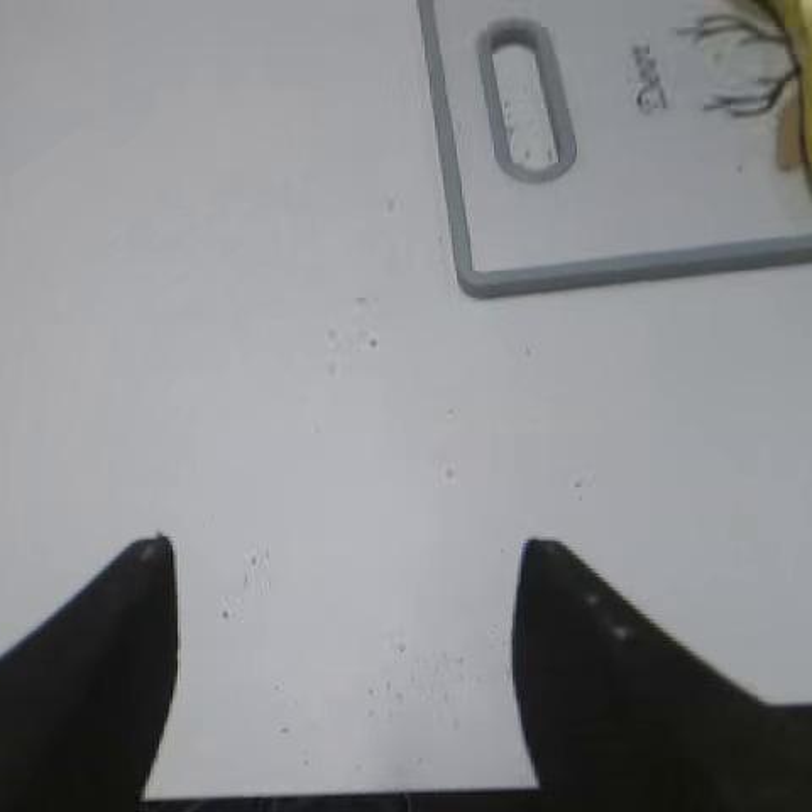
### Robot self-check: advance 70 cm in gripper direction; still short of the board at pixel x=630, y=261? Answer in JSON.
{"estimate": false}

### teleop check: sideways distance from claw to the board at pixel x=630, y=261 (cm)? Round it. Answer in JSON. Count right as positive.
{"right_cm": 14}

